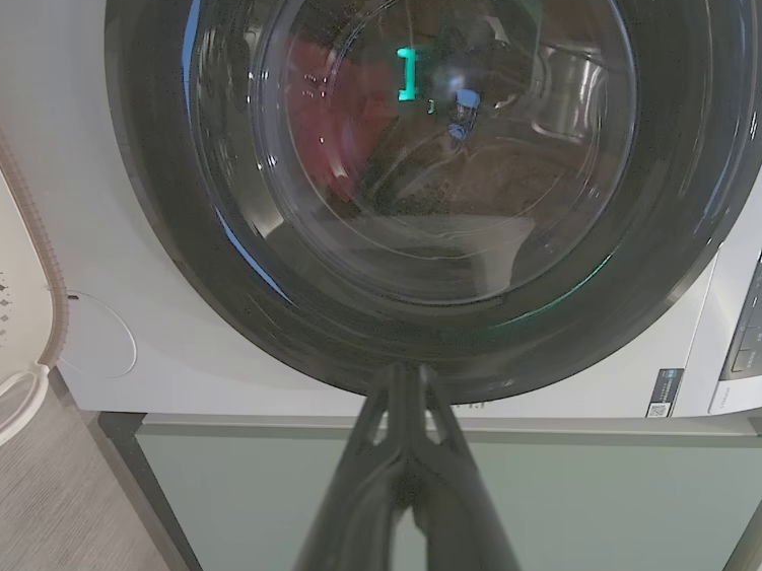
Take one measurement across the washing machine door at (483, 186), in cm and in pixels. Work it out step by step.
Actual span ≈ 48.2 cm
Edges: (134, 186), (751, 186)
Span in pixels = 751 - 134 = 617 px
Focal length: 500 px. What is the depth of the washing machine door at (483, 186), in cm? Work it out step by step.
Depth = focal length · actual span / span in pixels = 500 · 48.2 / 617 = 39.1 cm
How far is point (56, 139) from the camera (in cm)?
41.8
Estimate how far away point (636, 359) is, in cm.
47.1
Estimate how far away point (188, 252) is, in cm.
41.7
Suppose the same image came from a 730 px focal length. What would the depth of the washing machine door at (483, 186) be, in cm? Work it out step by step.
Depth = focal length · actual span / span in pixels = 730 · 48.2 / 617 = 57.0 cm
